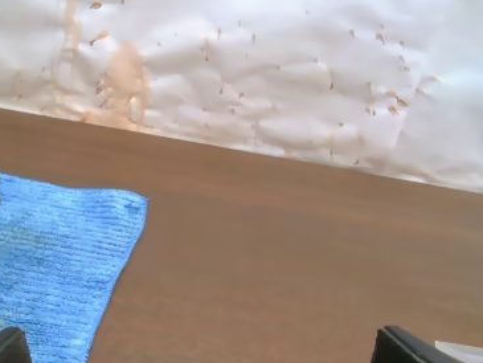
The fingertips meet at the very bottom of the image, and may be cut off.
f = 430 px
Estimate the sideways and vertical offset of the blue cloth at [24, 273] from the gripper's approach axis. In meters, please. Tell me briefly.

It's 0.143 m to the left and 0.130 m down.

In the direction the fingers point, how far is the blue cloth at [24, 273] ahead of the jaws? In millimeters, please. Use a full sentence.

The approach-axis offset between the TCP and the blue cloth at [24, 273] is 193 mm.

